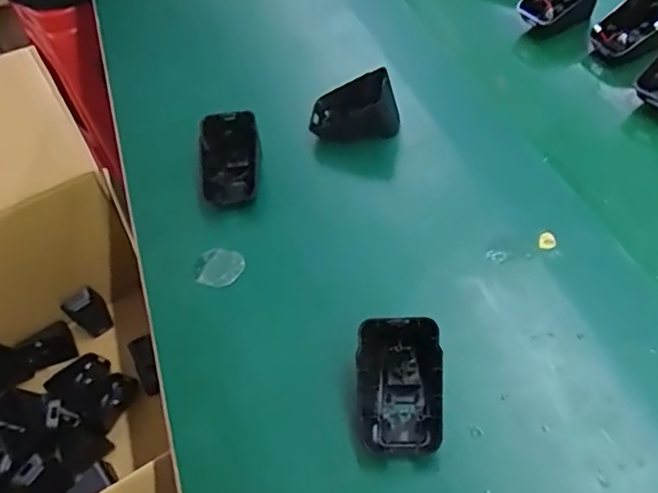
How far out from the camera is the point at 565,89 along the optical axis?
0.475 metres

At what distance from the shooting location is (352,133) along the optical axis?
1.460 feet

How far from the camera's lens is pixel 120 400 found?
0.704 m

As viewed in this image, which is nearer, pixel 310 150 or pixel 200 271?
pixel 200 271

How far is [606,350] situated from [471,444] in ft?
0.312

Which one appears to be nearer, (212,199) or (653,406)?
(653,406)

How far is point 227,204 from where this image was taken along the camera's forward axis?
1.408ft

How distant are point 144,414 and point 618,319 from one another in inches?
21.90

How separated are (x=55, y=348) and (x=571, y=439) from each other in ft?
2.223

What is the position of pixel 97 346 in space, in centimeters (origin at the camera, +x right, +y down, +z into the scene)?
(-29.4, 12.7, 75.2)

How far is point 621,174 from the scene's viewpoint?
1.299 feet

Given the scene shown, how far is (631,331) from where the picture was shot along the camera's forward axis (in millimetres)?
318

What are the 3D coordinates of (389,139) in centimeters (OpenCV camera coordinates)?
(4.8, -8.3, 44.5)

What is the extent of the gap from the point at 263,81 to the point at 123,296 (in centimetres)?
39.9

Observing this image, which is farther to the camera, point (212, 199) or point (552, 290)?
point (212, 199)

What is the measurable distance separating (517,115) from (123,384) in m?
0.552

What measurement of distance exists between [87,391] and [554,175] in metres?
0.594

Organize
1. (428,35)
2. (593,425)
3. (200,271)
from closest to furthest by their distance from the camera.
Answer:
(593,425)
(200,271)
(428,35)

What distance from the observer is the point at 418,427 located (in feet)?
1.012

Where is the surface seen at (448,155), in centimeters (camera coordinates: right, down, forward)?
(9.0, -6.9, 42.5)

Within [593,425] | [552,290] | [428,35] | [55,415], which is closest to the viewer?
[593,425]

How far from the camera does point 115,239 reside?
72.9 centimetres

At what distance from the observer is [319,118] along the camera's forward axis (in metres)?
0.461
